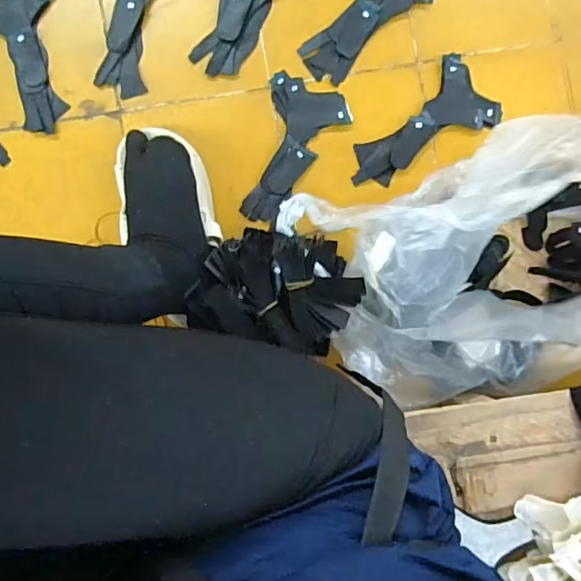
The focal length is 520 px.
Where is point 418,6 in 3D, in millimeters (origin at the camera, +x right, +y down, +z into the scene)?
(165, -368, 679)

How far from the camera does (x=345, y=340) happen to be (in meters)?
0.613

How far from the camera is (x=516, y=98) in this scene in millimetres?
692

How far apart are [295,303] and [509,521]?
12.57 inches

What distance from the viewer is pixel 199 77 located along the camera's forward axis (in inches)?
25.73

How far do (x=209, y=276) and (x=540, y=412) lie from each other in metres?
0.392

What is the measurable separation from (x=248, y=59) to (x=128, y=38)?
0.495 ft

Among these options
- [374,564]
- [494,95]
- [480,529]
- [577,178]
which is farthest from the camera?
[494,95]

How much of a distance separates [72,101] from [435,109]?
458mm

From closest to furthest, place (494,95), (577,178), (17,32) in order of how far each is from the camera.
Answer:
(577,178) → (17,32) → (494,95)

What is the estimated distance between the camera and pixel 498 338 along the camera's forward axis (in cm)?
61.1

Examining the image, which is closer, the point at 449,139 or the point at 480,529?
the point at 480,529

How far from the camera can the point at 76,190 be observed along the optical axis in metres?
0.645

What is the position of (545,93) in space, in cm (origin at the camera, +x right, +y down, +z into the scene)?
(33.5, -26.0, 69.6)

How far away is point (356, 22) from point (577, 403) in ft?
1.724

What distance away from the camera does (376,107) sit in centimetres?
67.1

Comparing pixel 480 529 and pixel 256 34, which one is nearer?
pixel 480 529

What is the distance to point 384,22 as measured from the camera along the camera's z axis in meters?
0.674

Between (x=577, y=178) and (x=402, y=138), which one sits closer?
(x=577, y=178)

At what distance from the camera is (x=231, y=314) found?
55.9 centimetres

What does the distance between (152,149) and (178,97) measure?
10.0 cm

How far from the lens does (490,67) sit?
68.9 centimetres

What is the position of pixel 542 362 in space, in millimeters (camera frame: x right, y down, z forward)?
(318, 91, 669)
